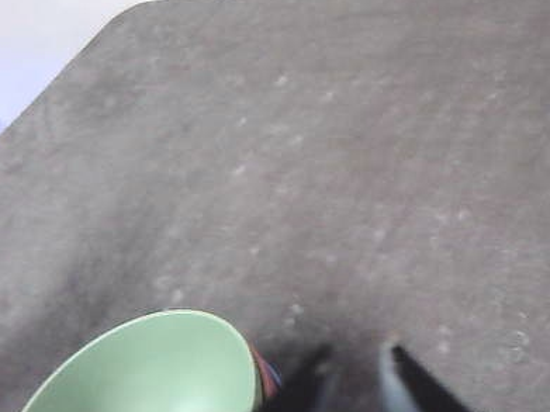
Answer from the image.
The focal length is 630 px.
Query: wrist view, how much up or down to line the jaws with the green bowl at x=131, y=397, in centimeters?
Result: Down 16.8 cm
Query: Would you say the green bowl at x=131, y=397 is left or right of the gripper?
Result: Left
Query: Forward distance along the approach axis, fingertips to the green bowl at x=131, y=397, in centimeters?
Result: 23.5 cm
